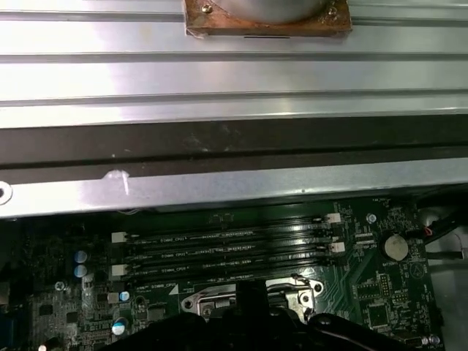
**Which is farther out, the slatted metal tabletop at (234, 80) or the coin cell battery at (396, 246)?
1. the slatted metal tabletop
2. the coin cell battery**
1. the slatted metal tabletop

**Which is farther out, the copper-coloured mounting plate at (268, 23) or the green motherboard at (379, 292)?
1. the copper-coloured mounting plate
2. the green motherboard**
1. the copper-coloured mounting plate

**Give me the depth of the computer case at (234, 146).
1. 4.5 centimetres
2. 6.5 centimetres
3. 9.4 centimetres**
2. 6.5 centimetres

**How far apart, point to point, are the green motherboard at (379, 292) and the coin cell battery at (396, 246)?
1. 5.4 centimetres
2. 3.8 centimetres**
2. 3.8 centimetres

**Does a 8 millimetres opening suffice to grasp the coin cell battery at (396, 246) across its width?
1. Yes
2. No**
2. No

